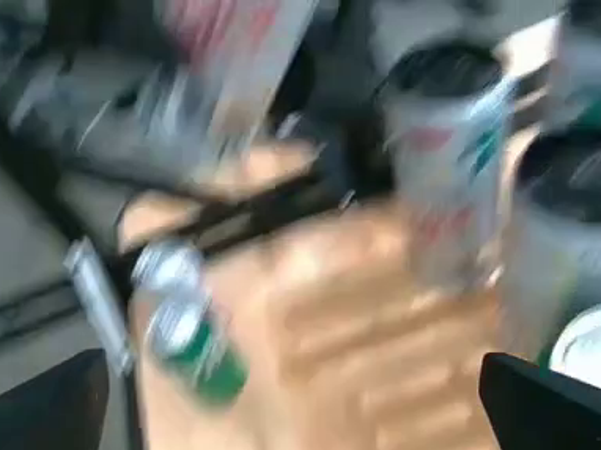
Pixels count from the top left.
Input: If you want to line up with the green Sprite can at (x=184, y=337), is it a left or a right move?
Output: From what I can see, left.
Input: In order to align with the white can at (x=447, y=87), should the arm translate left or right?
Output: My answer: right.
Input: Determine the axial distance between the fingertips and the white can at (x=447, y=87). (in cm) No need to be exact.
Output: Still 16 centimeters.
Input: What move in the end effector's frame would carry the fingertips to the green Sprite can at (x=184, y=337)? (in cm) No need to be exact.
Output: Move the gripper 8 centimeters to the left, 15 centimeters down and 32 centimeters forward.
